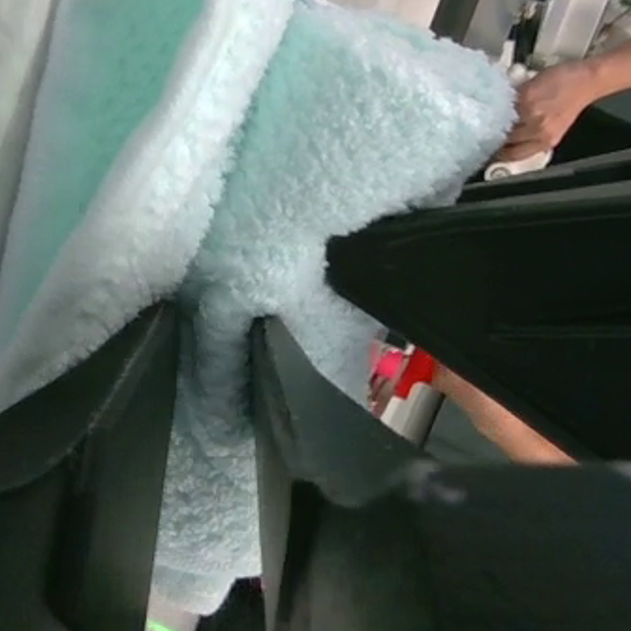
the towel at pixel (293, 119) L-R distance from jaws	1.6 centimeters to the right
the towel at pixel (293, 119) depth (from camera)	13.2 centimeters
